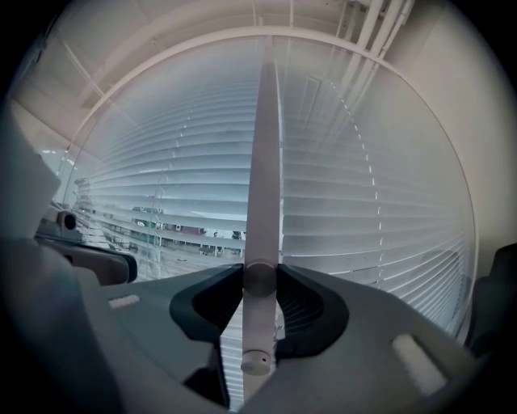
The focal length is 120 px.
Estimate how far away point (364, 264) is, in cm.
12.8
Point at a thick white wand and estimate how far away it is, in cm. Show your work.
Location: (264, 194)
Endpoints: (246, 230), (278, 231)
Span in pixels = sqrt((278 - 246)^2 + (231 - 230)^2) = 32 px
True span ≈ 2.8 cm
Distance from the camera = focal length * true span / span in pixels = 120 * 2.8 / 32 = 10.5 cm
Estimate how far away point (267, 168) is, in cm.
11.6
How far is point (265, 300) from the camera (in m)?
0.10
